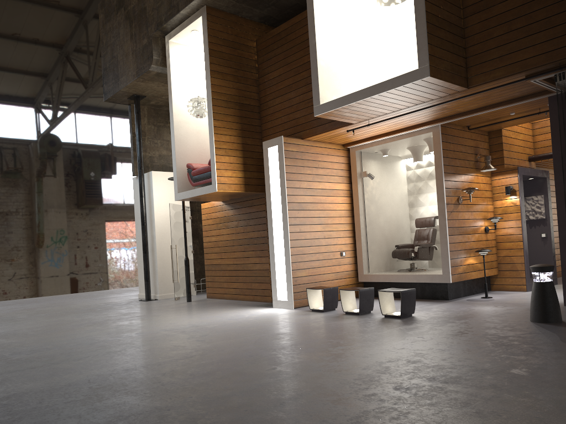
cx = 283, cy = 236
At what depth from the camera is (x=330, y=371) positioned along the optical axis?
168 inches

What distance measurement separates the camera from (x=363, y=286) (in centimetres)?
989

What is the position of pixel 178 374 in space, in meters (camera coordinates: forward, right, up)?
(4.50, -0.96, -1.27)

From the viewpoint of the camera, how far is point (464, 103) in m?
7.26

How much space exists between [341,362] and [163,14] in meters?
8.34

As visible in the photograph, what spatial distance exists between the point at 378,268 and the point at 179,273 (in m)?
4.83

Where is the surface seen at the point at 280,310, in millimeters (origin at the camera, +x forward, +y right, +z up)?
(8566, -44, -1298)

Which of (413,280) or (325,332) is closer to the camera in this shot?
(325,332)

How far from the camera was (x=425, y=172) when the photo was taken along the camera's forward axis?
1044 cm

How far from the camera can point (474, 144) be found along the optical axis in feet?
29.7

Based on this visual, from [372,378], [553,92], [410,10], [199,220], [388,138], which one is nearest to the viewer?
[372,378]

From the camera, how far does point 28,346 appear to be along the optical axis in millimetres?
6515

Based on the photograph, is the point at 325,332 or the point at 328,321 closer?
the point at 325,332

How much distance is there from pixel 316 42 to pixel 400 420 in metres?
5.99

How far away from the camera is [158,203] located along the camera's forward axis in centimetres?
1225

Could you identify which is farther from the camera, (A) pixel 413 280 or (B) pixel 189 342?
(A) pixel 413 280

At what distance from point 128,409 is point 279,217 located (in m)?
5.62

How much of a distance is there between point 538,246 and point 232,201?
6444 millimetres

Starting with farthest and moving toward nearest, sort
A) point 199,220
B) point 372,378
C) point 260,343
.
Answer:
point 199,220 → point 260,343 → point 372,378

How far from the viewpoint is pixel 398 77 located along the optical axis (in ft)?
20.6

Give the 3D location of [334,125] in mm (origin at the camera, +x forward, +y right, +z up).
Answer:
(8397, 886, 1904)

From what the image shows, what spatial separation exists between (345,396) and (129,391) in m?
1.78

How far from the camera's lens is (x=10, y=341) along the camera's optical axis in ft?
23.1
